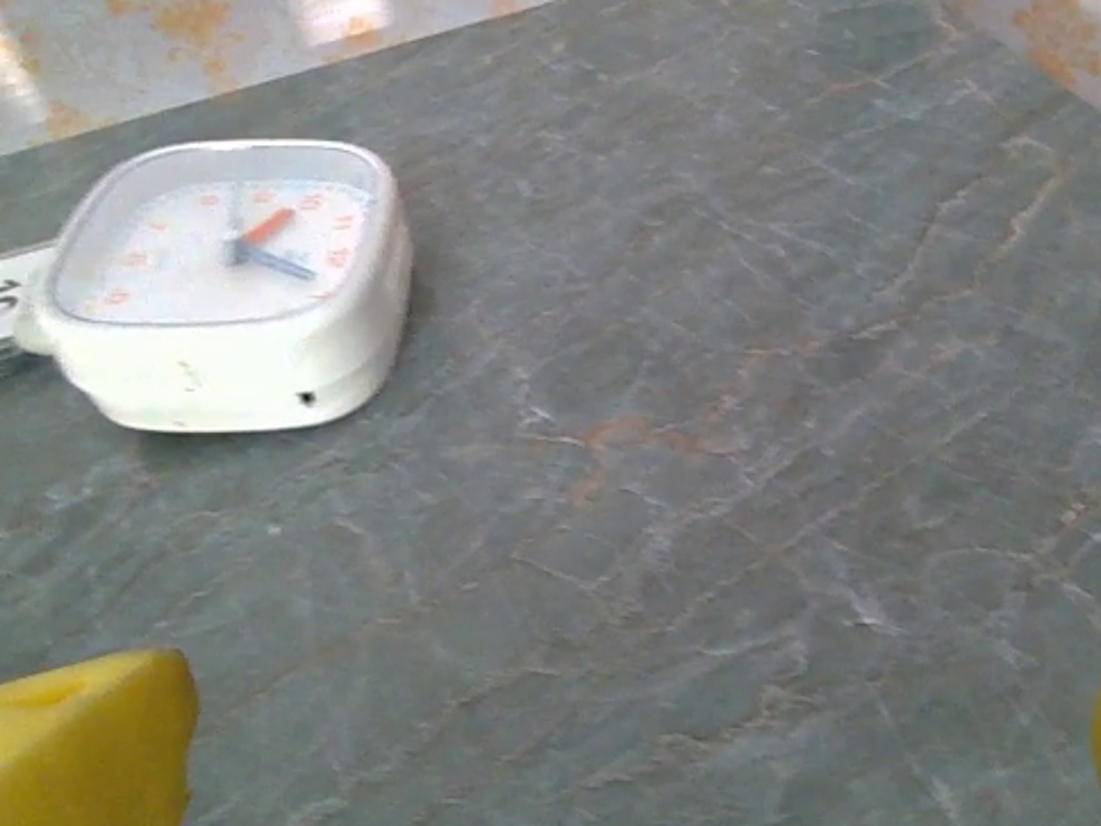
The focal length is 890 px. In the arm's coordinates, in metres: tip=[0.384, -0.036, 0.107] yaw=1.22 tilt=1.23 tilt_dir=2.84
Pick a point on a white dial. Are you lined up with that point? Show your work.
White dial: pixel (228, 278)
Going straight down, the gripper lands: below the picture
Offset right in the picture ≈ -0.122 m
Offset up in the picture ≈ 0.147 m
Picture right, in the arm's axes = (cos(yaw), sin(yaw)) = (cos(1.22), sin(1.22)) = (0.344, 0.939)
Picture up, in the arm's axes = (-sin(yaw), cos(yaw)) = (-0.939, 0.344)
Move = offset right × picture right + offset up × picture up = -0.122 × (0.344, 0.939) + 0.147 × (-0.939, 0.344) = (-0.180, -0.064) m
New position = tip + move = (0.384, -0.036) + (-0.180, -0.064) = (0.204, -0.100) m
Distance to move = √((-0.180)² + (-0.064)²) = 0.191 m
Lined up (within 0.02 m)? 0.191 ≥ 0.02, so no
